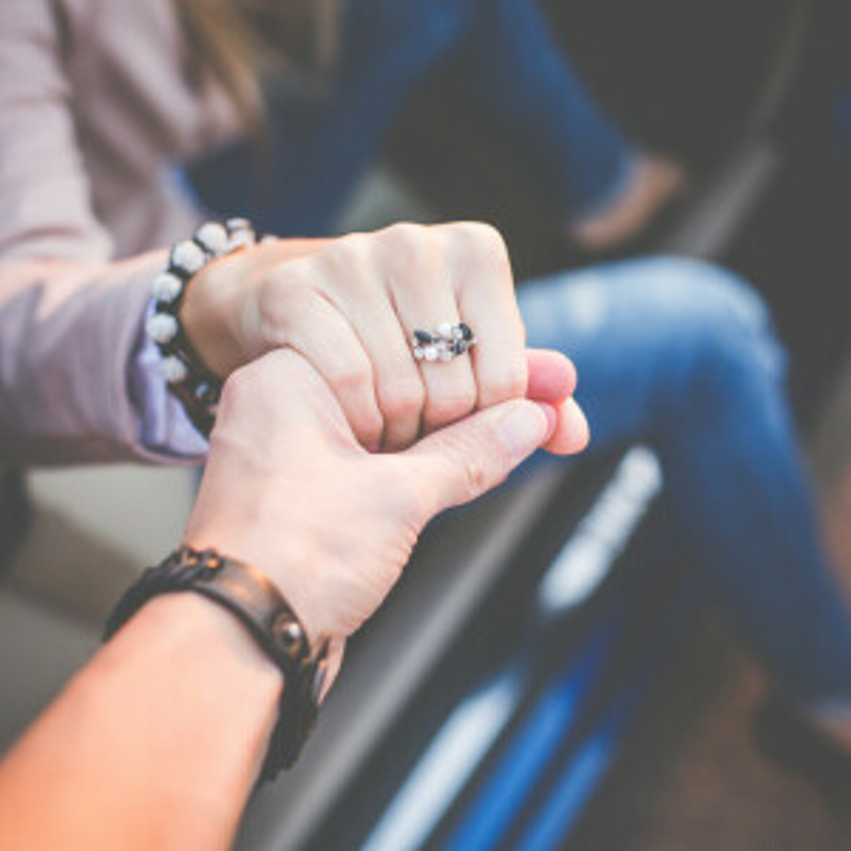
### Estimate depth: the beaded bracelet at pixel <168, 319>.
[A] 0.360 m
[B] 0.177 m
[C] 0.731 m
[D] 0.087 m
A

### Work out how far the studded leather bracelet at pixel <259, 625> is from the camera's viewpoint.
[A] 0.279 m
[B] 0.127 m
A

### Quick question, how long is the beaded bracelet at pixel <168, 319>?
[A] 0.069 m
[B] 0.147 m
A

